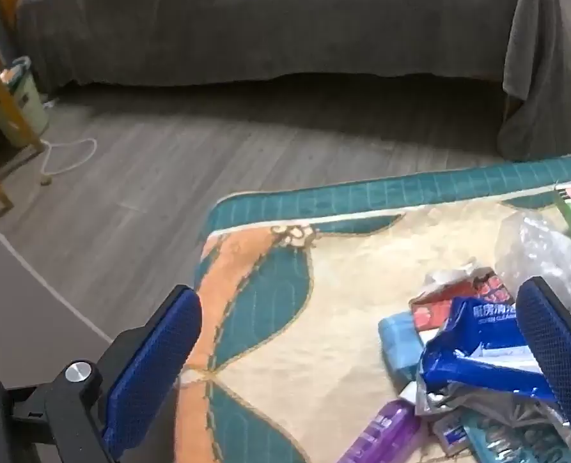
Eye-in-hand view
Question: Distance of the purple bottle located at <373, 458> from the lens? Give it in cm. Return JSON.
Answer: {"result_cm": 23.6}

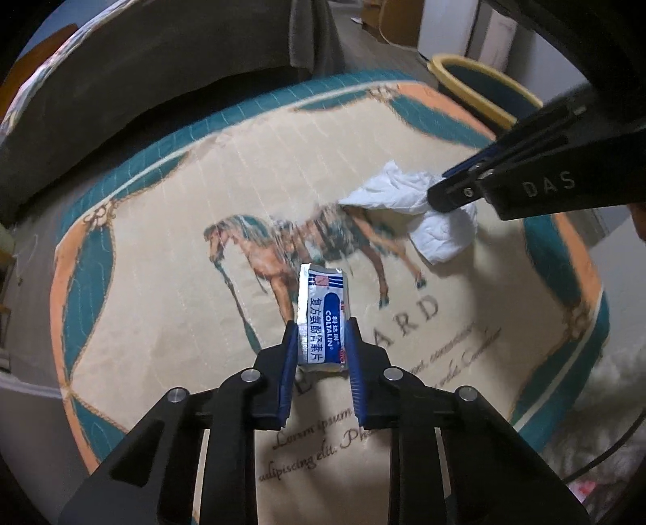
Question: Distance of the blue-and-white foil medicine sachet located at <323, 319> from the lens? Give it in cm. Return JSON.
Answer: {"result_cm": 12.3}

